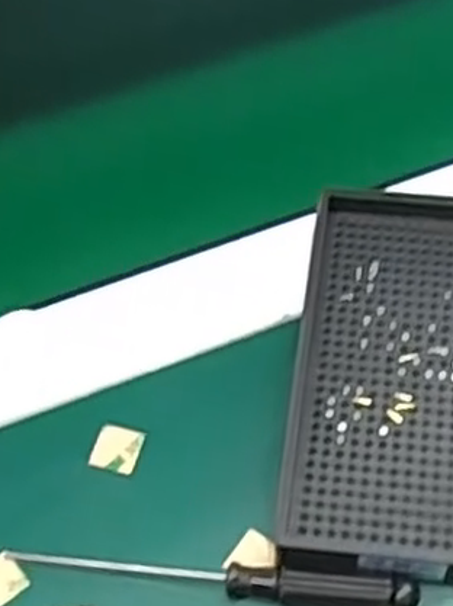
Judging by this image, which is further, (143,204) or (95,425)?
(143,204)

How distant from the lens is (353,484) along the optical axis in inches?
12.42

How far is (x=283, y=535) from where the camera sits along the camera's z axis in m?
0.306

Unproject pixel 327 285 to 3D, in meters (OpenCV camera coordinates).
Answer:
(0.036, -0.006, 0.351)

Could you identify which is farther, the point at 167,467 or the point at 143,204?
the point at 143,204

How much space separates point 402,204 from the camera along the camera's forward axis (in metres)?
0.367

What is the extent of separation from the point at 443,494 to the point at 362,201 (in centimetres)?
11.5

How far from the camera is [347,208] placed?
366mm

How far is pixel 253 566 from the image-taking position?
0.311 m

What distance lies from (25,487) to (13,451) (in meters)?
0.014

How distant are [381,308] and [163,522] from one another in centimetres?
10.6

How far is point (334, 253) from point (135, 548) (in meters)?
0.125

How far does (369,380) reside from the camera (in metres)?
0.333

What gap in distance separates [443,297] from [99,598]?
156 millimetres

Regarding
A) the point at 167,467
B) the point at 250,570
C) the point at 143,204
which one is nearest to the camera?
the point at 250,570

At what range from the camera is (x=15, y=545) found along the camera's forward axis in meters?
0.331

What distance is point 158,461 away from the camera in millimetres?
340

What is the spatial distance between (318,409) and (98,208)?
22.9 centimetres

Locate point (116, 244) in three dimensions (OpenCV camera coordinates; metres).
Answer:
(-0.057, -0.030, 0.528)

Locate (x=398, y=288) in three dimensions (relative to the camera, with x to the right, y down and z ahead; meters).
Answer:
(0.061, -0.005, 0.352)

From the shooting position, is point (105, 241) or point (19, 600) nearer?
point (19, 600)

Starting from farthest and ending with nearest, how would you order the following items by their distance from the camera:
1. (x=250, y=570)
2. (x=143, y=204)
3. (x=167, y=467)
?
(x=143, y=204) → (x=167, y=467) → (x=250, y=570)

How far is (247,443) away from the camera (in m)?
0.335
